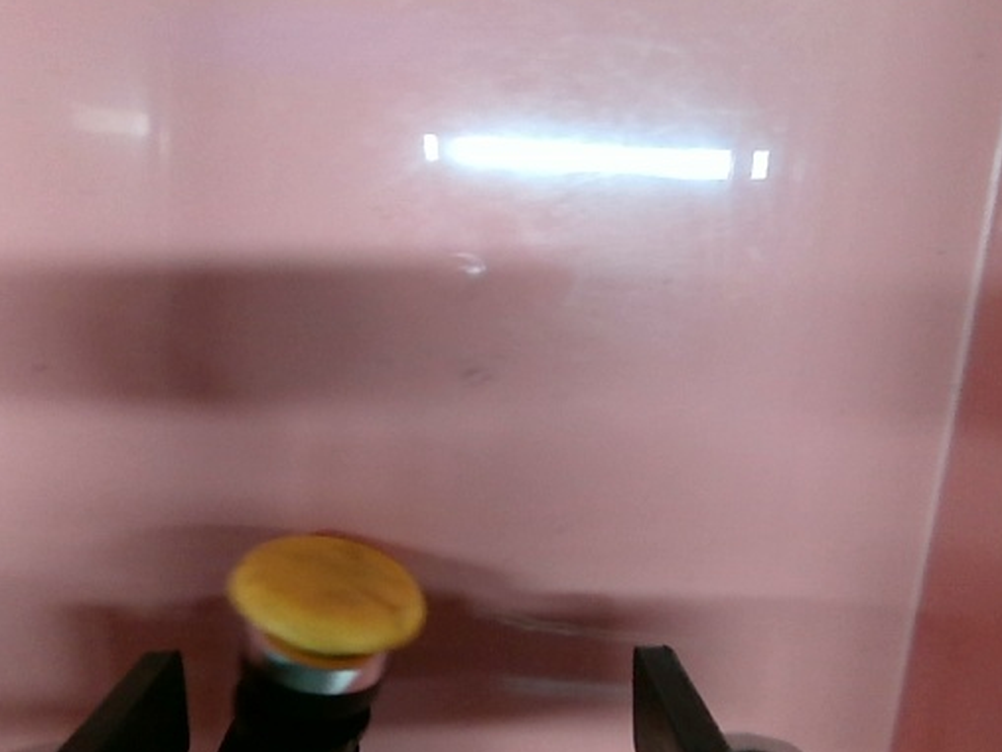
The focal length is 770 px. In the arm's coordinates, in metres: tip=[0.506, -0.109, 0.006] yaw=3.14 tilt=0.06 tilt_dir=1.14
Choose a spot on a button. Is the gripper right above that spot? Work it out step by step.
Button: pixel (328, 597)
Going straight down, the gripper lands at: (415, 642)
Offset right in the picture ~ -0.015 m
Offset up in the picture ~ 0.023 m
Picture right, in the arm's axes = (cos(yaw), sin(yaw)) = (cos(3.14), sin(3.14)) = (-1.000, 0.002)
Picture up, in the arm's axes = (-sin(yaw), cos(yaw)) = (-0.002, -1.000)
Move = offset right * picture right + offset up * picture up = -0.015 * (-1.000, 0.002) + 0.023 * (-0.002, -1.000) = (0.015, -0.023) m
Target = tip + move = (0.506, -0.109) + (0.015, -0.023) = (0.521, -0.132) m
Distance to move = sqrt(0.015**2 + (-0.023)**2) = 0.027 m
Lined up (within 0.02 m)? 0.027 >= 0.02, so no
